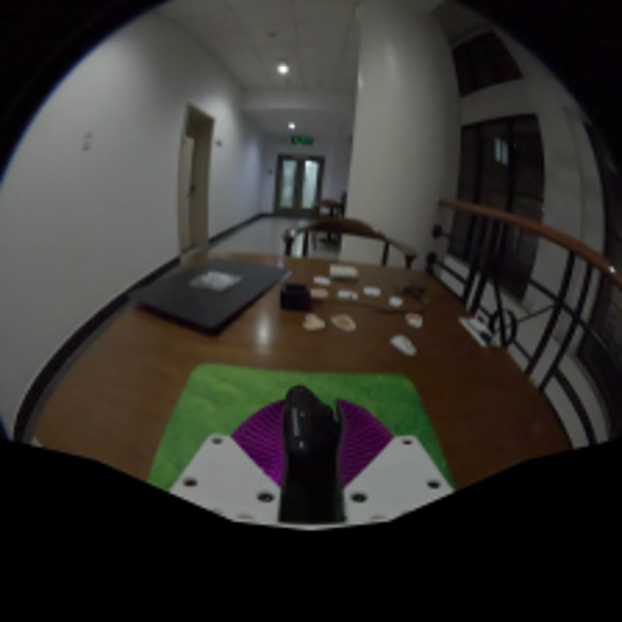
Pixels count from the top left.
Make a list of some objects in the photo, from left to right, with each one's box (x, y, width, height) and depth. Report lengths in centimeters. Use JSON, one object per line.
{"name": "black laptop", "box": [131, 258, 158, 75], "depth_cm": 39.6}
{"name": "green mat", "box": [147, 364, 306, 127], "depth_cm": 22.2}
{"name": "small black box", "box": [280, 283, 31, 28], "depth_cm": 40.0}
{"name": "wooden chair", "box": [283, 217, 134, 52], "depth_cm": 125.0}
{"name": "white sticker", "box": [303, 314, 22, 16], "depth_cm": 37.6}
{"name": "white sticker", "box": [330, 314, 25, 16], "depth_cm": 38.6}
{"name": "white sticker", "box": [389, 336, 28, 19], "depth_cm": 34.8}
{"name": "white sticker", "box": [405, 314, 17, 14], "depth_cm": 41.6}

